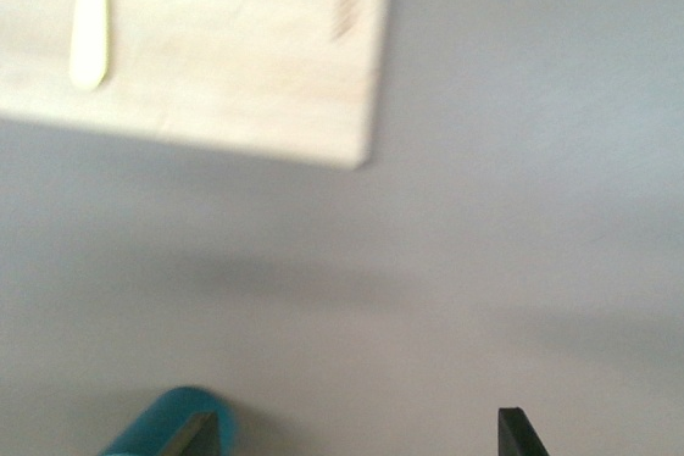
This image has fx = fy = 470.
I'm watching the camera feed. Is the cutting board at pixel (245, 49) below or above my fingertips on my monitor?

above

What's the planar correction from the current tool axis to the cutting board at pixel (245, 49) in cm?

8.9 to the left, 17.4 up

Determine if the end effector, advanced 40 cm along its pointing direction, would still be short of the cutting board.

no

